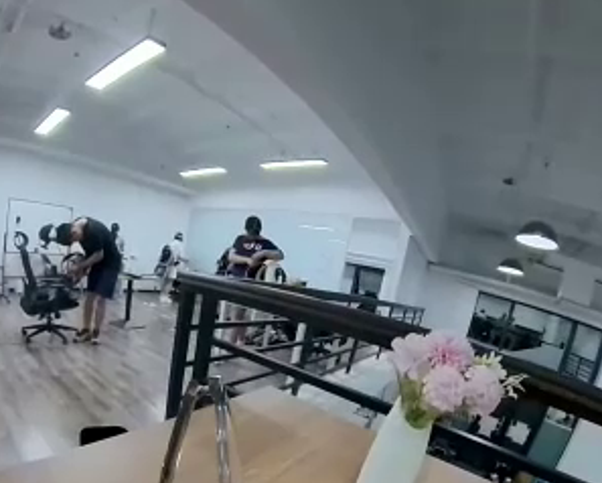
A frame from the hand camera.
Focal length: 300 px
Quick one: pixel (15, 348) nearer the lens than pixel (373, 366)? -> yes
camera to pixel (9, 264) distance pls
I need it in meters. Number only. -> 3.75
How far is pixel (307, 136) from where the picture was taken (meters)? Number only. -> 4.74
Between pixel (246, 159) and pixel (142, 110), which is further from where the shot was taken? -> pixel (246, 159)
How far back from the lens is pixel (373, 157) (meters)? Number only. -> 2.71
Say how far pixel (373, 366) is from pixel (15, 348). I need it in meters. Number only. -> 4.12
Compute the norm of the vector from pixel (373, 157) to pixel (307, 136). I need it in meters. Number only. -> 2.25
